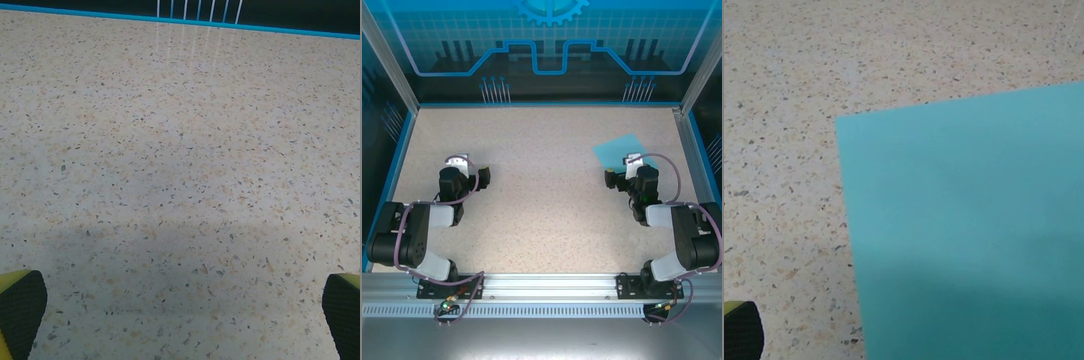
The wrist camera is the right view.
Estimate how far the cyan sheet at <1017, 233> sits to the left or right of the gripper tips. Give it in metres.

Something like 0.038 m to the right.

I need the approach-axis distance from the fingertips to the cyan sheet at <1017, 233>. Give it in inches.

Around 3.8 in to go.

